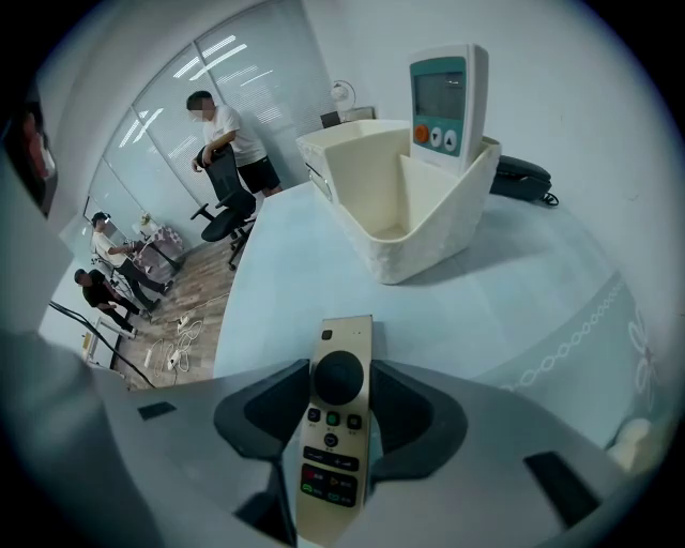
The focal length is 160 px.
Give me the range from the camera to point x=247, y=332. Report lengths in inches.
Its depth is about 6.1 inches.

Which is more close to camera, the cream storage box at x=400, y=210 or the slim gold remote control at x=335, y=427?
I'd say the slim gold remote control.

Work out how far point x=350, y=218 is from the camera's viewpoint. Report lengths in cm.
I'd estimate 12.9 centimetres.

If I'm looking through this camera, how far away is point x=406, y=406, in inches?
Approximately 2.4 inches.

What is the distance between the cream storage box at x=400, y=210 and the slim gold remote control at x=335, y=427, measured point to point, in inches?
roughly 7.7 inches

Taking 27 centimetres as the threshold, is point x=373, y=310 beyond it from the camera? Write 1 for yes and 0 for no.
0

